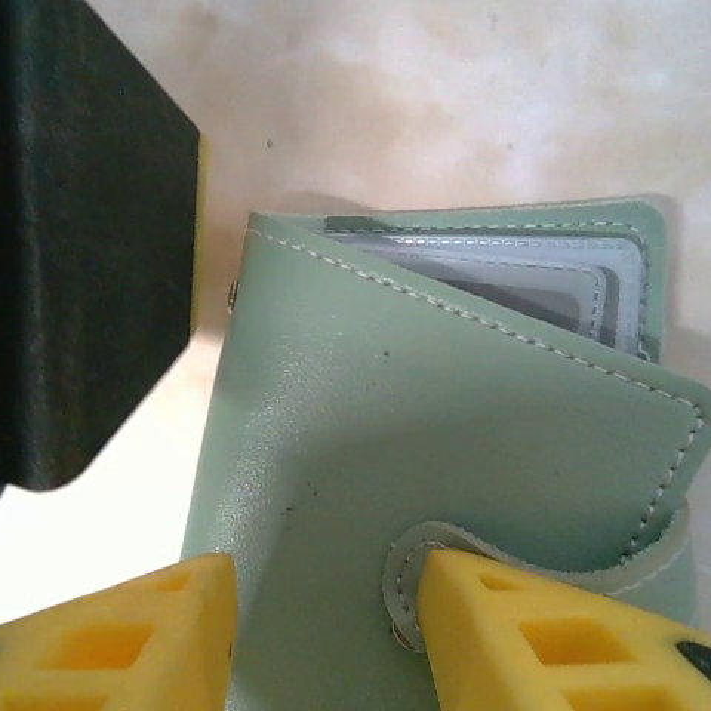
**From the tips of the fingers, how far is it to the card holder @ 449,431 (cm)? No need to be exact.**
about 3 cm

